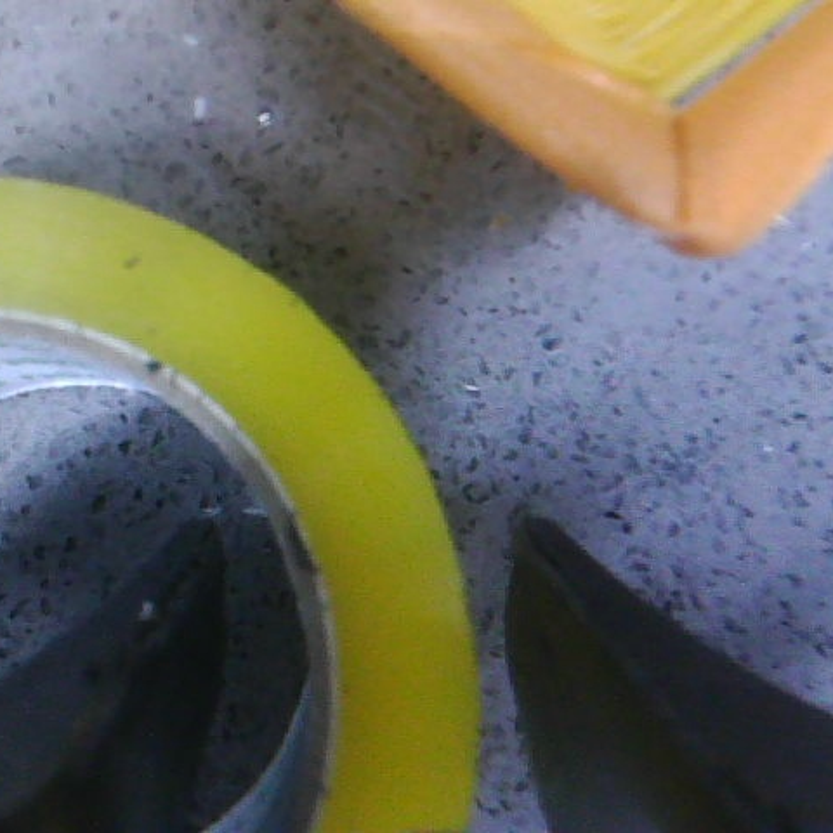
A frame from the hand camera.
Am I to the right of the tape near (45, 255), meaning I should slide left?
yes
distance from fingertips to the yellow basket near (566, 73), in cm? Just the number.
7.4
